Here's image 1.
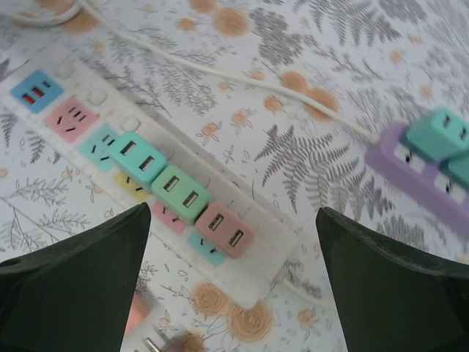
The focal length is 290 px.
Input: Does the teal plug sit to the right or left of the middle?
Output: left
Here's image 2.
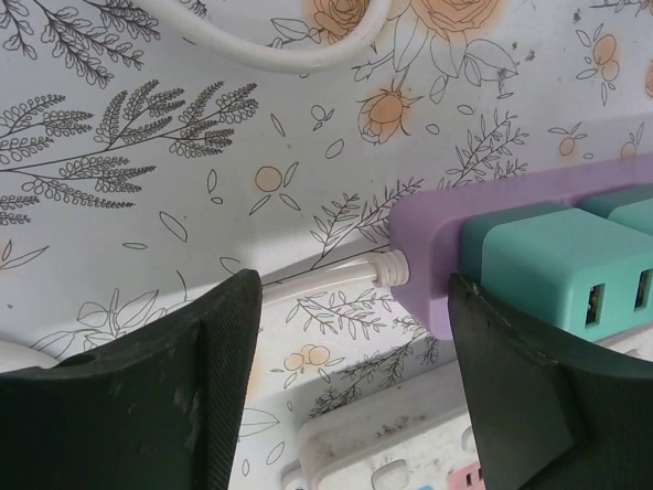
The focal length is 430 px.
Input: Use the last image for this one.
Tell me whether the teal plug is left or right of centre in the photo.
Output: right
